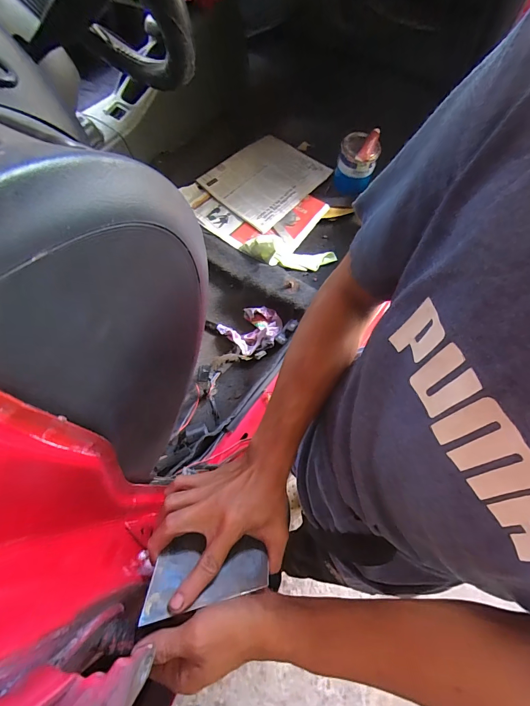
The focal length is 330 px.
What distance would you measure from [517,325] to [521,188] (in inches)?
2.65

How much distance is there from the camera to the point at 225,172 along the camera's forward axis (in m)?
1.041

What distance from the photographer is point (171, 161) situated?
941 mm

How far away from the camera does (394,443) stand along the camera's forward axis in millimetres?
268

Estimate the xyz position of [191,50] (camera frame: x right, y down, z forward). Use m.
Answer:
(-0.080, -0.331, 0.365)

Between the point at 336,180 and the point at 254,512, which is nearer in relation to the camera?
the point at 254,512

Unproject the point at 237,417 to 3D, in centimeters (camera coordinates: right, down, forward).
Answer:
(-5.0, 11.9, 61.7)

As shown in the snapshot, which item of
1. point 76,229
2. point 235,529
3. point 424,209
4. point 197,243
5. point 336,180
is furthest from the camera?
point 336,180

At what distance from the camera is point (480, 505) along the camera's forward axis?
214 mm

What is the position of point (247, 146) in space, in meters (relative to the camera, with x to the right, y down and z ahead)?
(-0.058, -0.667, 1.078)

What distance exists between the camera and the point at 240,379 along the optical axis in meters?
0.784

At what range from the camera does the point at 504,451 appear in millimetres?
193

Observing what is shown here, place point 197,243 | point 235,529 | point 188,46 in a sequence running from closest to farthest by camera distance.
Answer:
point 197,243
point 235,529
point 188,46

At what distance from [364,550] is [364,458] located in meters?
0.142

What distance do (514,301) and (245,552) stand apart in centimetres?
29.4

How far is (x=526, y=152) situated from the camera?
0.166 m

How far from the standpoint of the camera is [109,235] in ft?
0.564

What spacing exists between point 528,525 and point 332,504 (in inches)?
8.52

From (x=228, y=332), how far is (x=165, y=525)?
1.879 ft

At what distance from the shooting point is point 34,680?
17.3cm

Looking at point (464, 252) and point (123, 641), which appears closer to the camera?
point (464, 252)

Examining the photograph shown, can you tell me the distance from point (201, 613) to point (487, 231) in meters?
0.331

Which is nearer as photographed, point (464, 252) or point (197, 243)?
point (464, 252)
